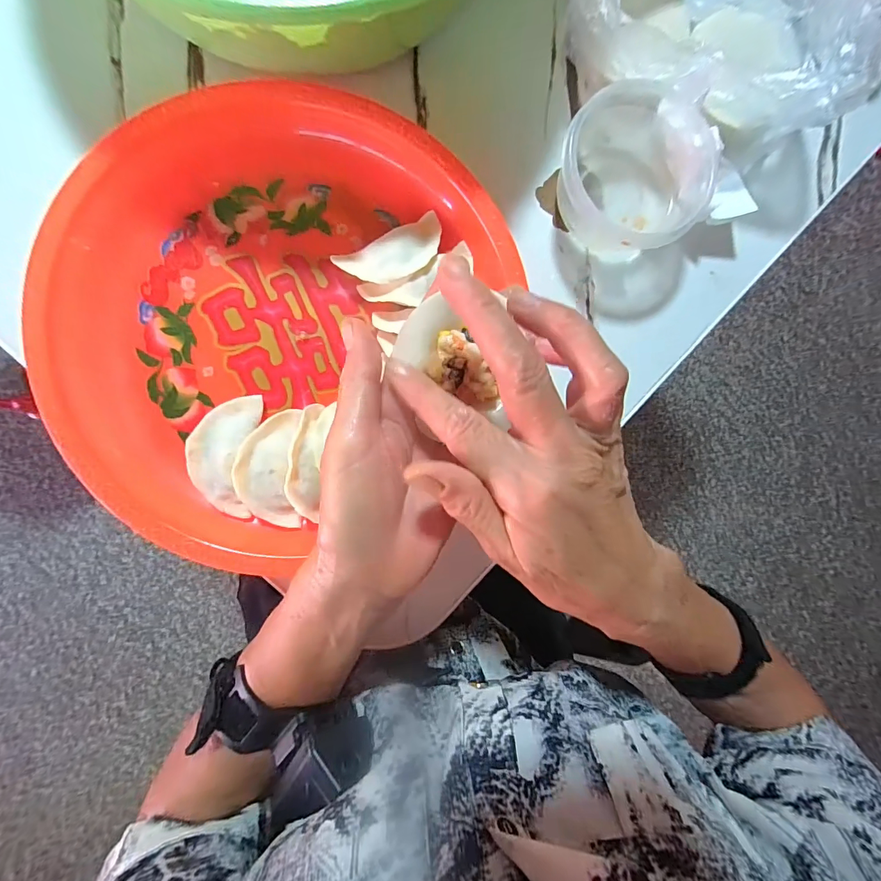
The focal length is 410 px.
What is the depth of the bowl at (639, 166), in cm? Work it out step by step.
Edges: (638, 79), (638, 251)
Real span ~ 12.0 cm
Apparent span = 251 - 79 = 172 px
Distance from the camera = focal length * real span / apparent span = 410 * 12.0 / 172 = 28.6 cm
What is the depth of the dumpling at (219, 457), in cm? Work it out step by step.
Edges: (248, 396), (234, 517)
Real span ~ 7.9 cm
Apparent span = sqrt((248 - 234)**2 + (517 - 396)**2) = 122 px
Distance from the camera = focal length * real span / apparent span = 410 * 7.9 / 122 = 26.5 cm
